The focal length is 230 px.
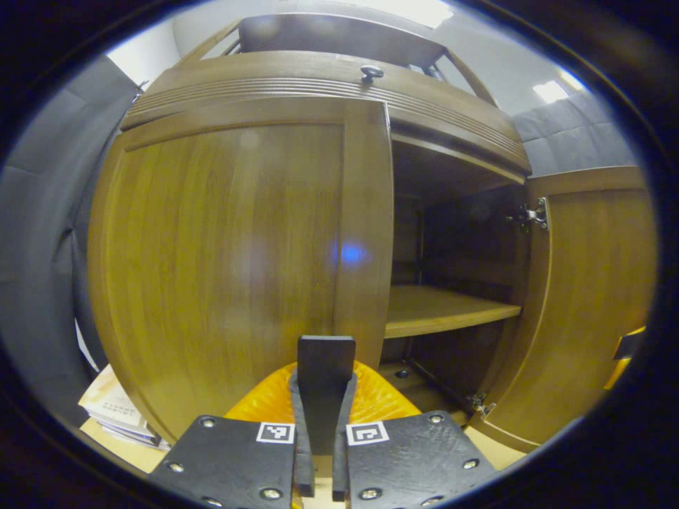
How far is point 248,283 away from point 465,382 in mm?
483

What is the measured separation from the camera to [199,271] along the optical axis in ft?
0.449

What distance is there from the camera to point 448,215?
49.0cm

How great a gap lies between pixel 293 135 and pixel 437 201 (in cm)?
48.0

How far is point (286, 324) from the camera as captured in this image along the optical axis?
14.4 cm

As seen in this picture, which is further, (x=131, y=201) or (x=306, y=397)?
(x=131, y=201)

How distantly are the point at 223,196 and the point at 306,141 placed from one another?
0.074m

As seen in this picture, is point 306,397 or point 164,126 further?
point 164,126

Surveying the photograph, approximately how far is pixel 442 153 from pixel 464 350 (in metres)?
0.422

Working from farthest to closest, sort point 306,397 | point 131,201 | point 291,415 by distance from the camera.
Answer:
point 131,201 > point 306,397 > point 291,415

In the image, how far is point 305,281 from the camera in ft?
0.481

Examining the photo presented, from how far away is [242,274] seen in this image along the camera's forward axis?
0.464 feet

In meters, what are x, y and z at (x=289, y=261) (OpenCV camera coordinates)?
(-0.033, 0.005, 0.146)

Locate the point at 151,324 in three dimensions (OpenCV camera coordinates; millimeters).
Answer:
(-153, 66, 129)

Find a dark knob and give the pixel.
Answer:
[370, 71]

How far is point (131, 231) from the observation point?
0.407 ft

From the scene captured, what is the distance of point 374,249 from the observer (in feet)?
0.485

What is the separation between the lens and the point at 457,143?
9.25 inches
